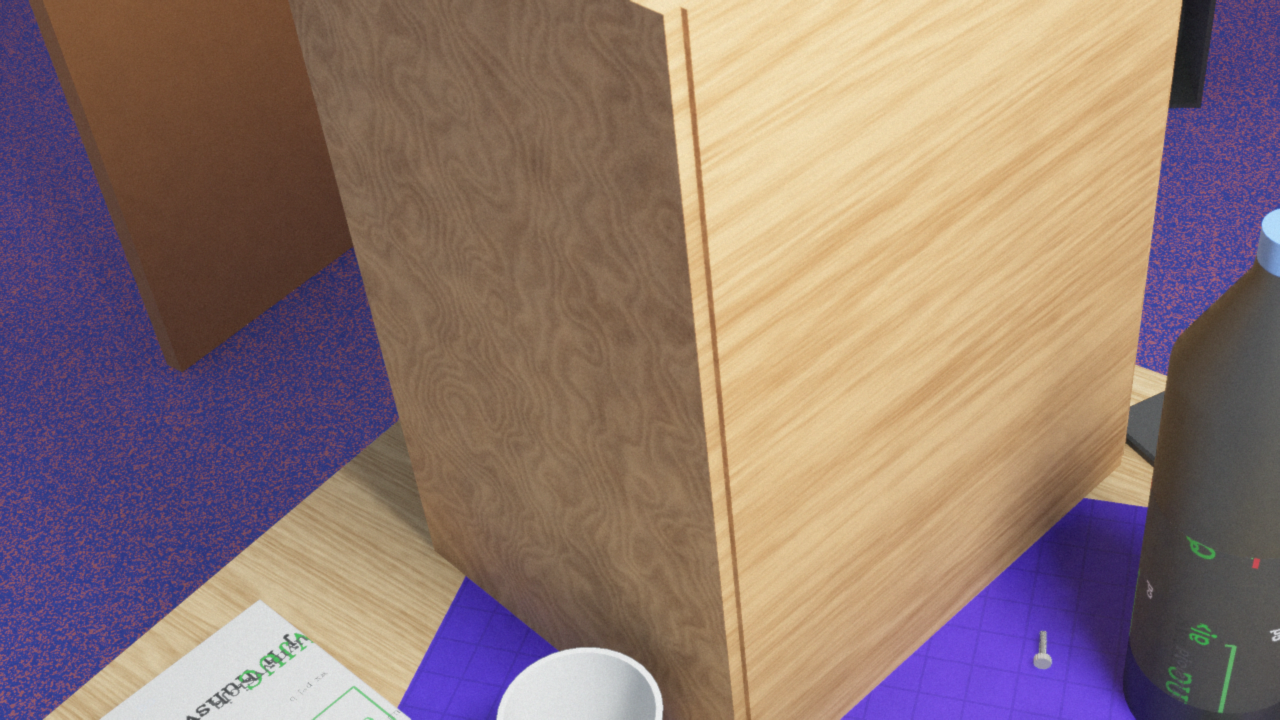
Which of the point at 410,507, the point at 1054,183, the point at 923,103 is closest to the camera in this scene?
the point at 923,103

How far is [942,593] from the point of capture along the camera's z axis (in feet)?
2.996

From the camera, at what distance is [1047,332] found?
864mm

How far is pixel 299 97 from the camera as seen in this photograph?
229.1cm

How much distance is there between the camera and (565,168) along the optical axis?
661 mm

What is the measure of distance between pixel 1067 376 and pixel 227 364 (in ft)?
5.313

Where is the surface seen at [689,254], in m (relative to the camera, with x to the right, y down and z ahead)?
(0.019, -0.041, 0.626)

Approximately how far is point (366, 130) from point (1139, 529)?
1.700 feet

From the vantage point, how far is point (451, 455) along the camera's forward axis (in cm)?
91.5

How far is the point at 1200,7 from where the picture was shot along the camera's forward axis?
2508mm

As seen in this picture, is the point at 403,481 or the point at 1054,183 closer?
the point at 1054,183

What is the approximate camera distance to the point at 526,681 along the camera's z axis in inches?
32.50

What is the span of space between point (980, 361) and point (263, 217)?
5.454 feet

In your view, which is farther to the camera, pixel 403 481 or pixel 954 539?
pixel 403 481

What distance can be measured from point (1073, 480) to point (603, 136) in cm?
47.1

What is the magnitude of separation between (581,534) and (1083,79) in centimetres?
33.6

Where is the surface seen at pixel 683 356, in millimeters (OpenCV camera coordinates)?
(18, -1, 668)

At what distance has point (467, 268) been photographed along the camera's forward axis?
30.56 inches

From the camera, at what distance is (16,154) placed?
9.189 ft

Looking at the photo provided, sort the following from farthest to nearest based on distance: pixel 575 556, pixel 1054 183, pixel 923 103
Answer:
pixel 575 556, pixel 1054 183, pixel 923 103

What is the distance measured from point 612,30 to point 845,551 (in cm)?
33.1

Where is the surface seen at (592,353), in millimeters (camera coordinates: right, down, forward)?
(-21, -3, 726)
